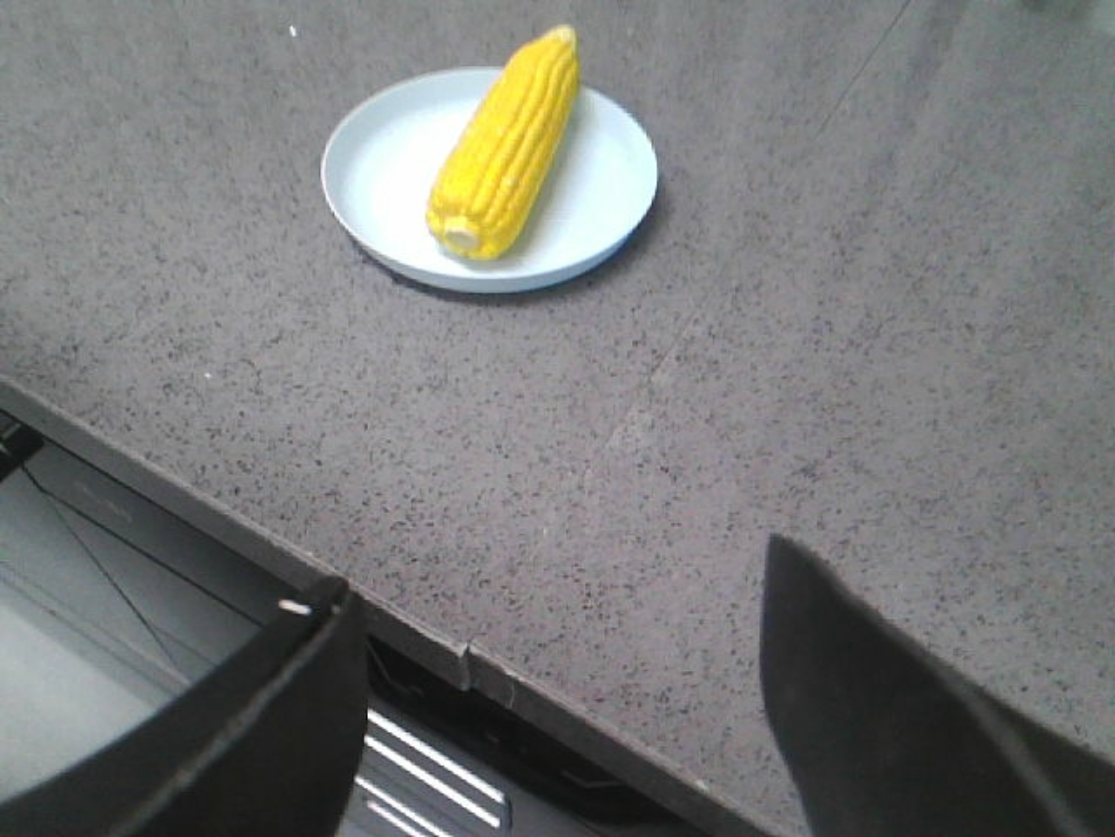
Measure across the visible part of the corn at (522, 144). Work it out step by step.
True size: about 4.9 cm
Opposite edges: (471, 118), (553, 160)
Size in pixels = sqrt((553 - 471)^2 + (160 - 118)^2) = 92 px
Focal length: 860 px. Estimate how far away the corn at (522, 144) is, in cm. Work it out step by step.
Depth = focal length * true size / size in pixels = 860 * 4.9 / 92 = 45.8 cm
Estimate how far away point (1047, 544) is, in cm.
36.1
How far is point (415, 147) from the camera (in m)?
0.509
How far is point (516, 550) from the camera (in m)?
0.349
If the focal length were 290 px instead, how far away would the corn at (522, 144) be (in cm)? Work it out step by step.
Depth = focal length * true size / size in pixels = 290 * 4.9 / 92 = 15.4 cm
